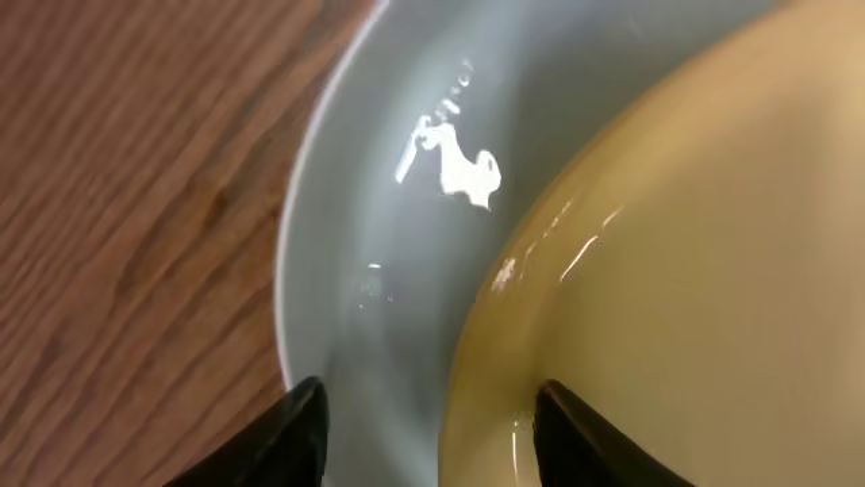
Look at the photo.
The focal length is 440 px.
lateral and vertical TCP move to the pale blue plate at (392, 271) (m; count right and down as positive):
[-0.009, -0.020]
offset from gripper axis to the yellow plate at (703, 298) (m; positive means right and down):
[0.058, -0.022]
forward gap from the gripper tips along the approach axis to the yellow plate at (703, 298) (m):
0.007
